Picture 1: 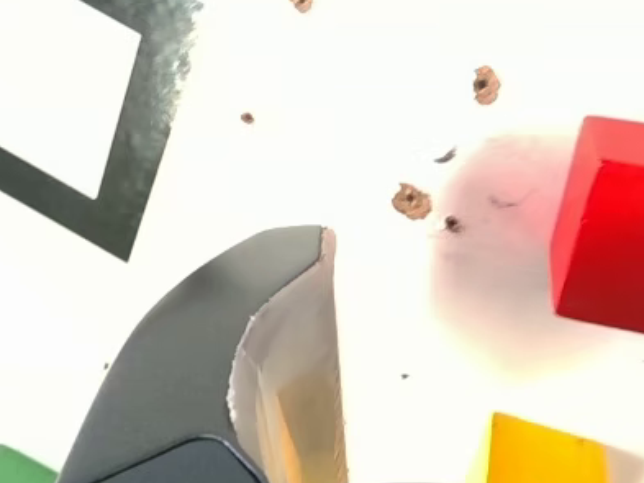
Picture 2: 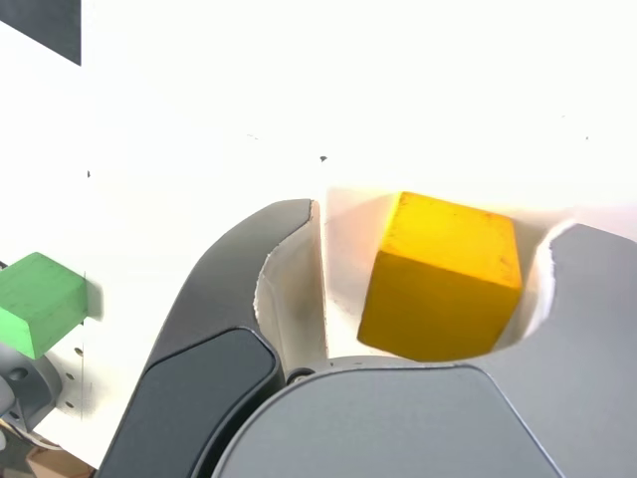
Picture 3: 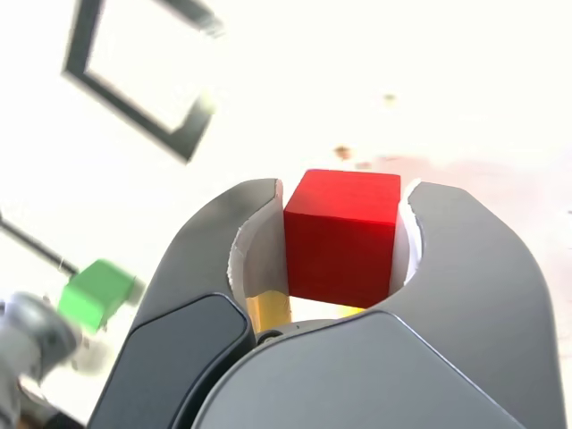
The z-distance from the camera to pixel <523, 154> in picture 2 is 121 millimeters.
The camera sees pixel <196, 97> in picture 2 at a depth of 149 millimeters.
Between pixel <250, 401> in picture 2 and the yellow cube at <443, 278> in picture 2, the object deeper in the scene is the yellow cube at <443, 278> in picture 2.
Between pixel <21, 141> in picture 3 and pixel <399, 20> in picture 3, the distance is 287 millimeters.
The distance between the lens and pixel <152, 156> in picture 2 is 172 millimeters.
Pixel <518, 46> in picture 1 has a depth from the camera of 169 millimeters.
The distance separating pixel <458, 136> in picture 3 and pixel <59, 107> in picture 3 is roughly 265 millimeters.
